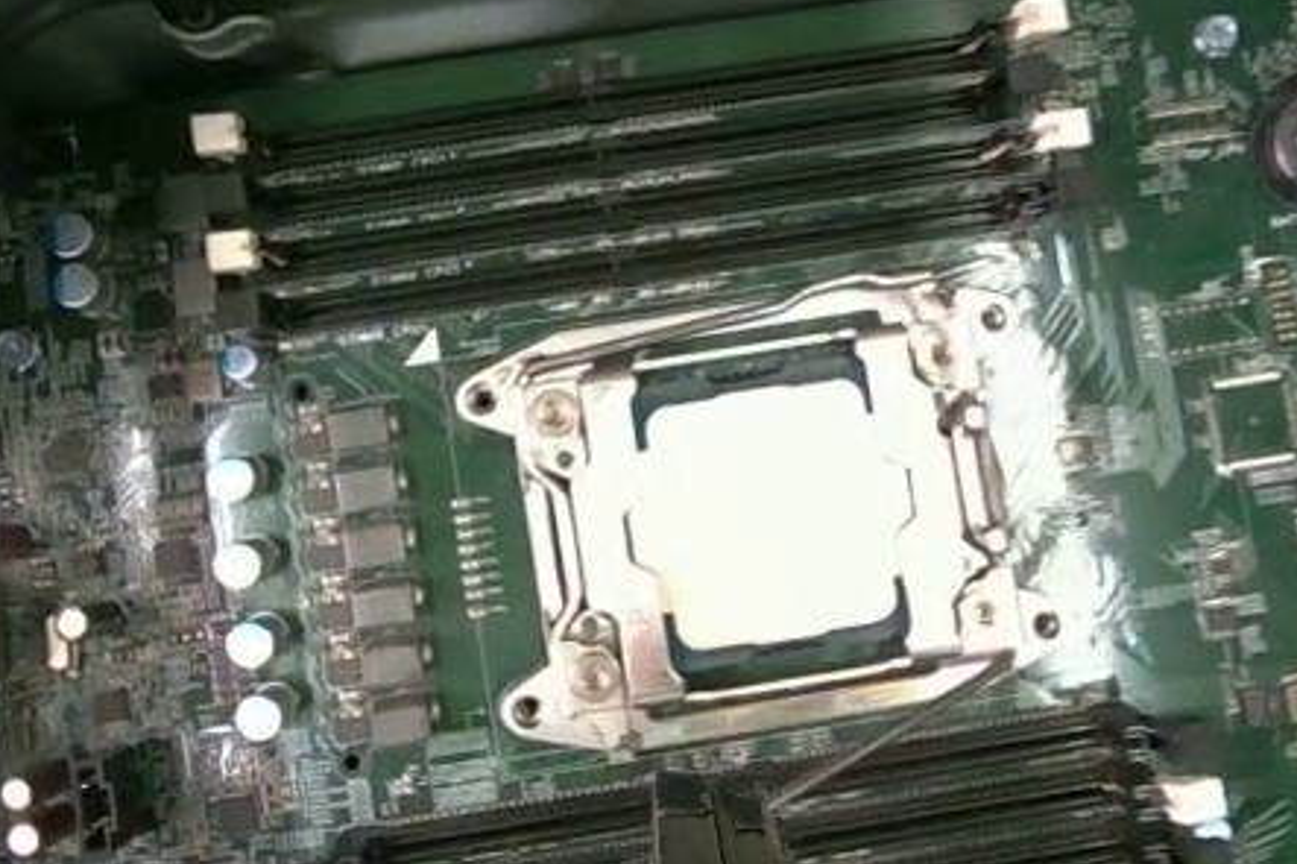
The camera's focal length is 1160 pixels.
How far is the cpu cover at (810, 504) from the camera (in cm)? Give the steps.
Real size ≈ 8.4 cm
Opposite edges: (531, 549), (997, 474)
Size in pixels = √((997 − 531)² + (549 − 474)²) = 472 px
Distance = focal length × real size ÷ size in pixels = 1160 × 8.4 ÷ 472 = 20.6 cm
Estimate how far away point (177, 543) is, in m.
0.206
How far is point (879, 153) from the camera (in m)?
0.213
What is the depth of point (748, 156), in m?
0.213
